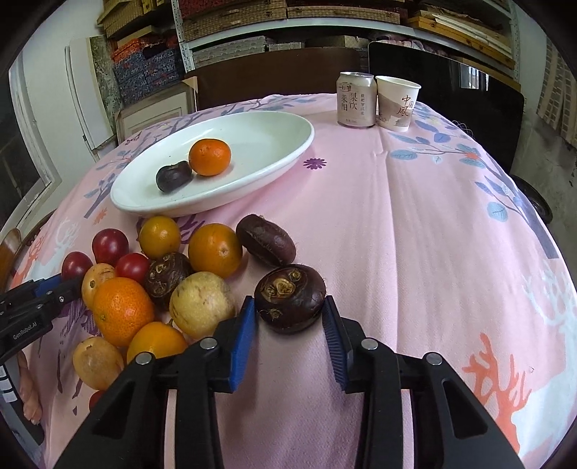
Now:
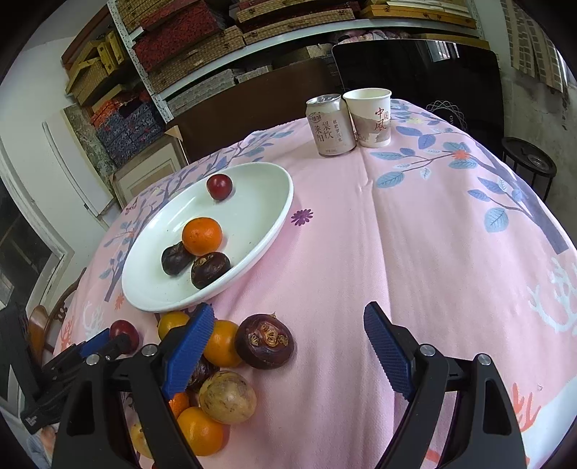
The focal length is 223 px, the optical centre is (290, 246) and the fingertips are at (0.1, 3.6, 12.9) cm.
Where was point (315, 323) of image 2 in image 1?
[319, 250]
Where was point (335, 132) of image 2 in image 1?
[359, 105]
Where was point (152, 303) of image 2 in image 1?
[140, 206]
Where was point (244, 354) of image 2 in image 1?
[239, 256]
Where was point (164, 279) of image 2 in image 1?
[155, 193]
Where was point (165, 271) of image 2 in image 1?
[158, 185]
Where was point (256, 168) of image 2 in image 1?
[277, 115]
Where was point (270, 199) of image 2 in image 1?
[287, 139]
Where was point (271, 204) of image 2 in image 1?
[288, 143]
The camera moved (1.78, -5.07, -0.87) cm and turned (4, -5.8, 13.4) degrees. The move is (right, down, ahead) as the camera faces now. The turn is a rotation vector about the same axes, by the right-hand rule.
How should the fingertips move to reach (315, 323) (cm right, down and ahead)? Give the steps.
Same point in image 1: (319, 250)
Lens distortion: small
With the camera's turn undone = (319, 250) rotated by (-4, 5.8, -13.4) degrees = (344, 256)
Shift in y = 256 - 323 = -67 px
Pixels from centre = 256 - 246 = 10 px
Depth = (focal length * move down - pixels from centre * move ahead) / shift = (223 * (-5.07) - 10 * (-0.87)) / (-67) = (-1130.61 - (-8.7)) / (-67) = -1121.91 / (-67) = 16.7 cm
Right of the camera ≈ 2.0 cm
Down from the camera ≈ 6.1 cm
Offset = (right, down, depth) - fingertips = (2.0, 6.1, 16.7) - (0.1, 3.6, 12.9) = (1.9, 2.5, 3.8) cm
Between the fingers? no
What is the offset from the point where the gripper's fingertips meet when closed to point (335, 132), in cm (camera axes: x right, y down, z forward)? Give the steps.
Same point in image 1: (359, 105)
Lens distortion: too large to triangulate
Estimated depth ≈ 29.1 cm
Right of the camera ≈ 6.6 cm
Down from the camera ≈ -16.7 cm
Offset = (right, down, depth) - fingertips = (6.6, -16.7, 29.1) - (0.1, 3.6, 12.9) = (6.5, -20.3, 16.2) cm
Between the fingers? no
